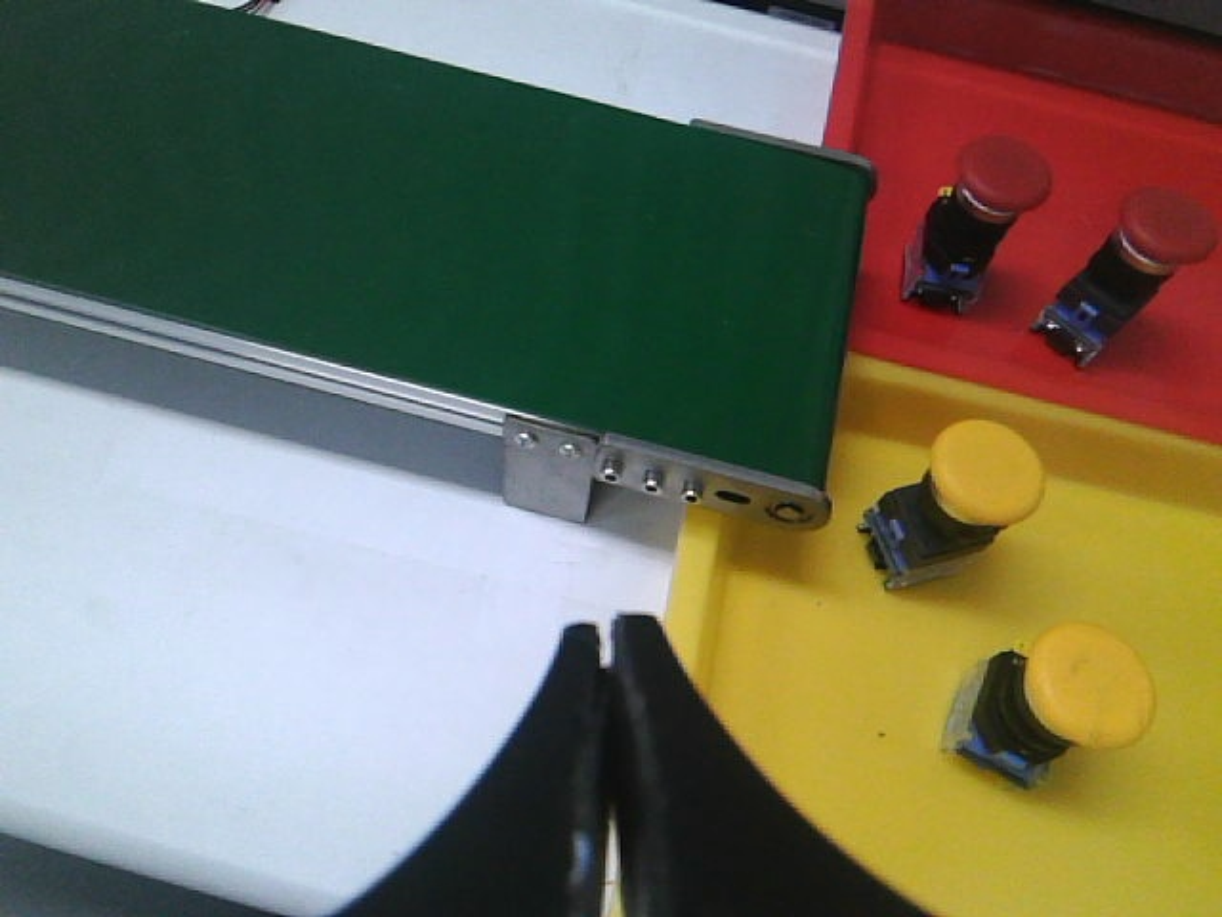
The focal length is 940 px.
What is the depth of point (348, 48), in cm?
38.2
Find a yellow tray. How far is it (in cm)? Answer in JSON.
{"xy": [833, 673], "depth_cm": 34.6}
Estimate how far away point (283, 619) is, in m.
0.340
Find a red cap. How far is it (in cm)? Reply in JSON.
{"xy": [1003, 172], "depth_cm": 37.1}
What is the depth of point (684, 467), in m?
0.308
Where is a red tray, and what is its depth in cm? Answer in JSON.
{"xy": [1110, 94], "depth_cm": 51.4}
